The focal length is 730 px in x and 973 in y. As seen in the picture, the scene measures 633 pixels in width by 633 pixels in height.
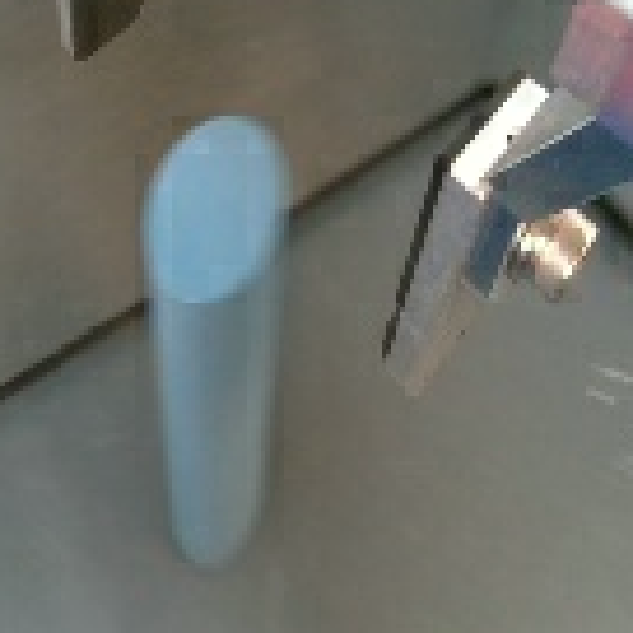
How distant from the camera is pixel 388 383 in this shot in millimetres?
263

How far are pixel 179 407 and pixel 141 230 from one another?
0.098 m

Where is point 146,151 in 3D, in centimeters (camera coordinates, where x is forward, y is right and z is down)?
(25.7, -6.1, -4.5)

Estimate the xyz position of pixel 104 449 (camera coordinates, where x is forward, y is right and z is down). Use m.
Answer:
(0.238, -0.071, 0.034)

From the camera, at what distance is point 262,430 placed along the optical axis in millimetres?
200

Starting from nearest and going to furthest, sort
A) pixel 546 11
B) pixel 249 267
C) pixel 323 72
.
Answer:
pixel 249 267 < pixel 323 72 < pixel 546 11

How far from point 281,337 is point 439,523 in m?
0.073

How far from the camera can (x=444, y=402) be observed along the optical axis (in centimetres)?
26.3

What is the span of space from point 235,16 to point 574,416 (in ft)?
0.527

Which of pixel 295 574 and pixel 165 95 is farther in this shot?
pixel 165 95

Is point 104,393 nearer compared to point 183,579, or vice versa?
point 183,579

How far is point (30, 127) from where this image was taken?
0.769 feet

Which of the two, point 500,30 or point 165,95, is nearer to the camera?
point 165,95

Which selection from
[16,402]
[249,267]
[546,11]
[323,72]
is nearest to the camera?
[249,267]

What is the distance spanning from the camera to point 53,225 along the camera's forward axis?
0.792ft

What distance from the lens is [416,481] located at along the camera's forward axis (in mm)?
247

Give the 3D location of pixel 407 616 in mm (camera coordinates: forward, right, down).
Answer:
(225, 26, 67)

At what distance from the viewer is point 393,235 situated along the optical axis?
297mm

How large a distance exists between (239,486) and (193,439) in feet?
0.089

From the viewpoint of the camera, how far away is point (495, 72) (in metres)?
0.338

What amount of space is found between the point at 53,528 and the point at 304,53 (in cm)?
16.3

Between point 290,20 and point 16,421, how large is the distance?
153mm

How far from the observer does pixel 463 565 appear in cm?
23.5
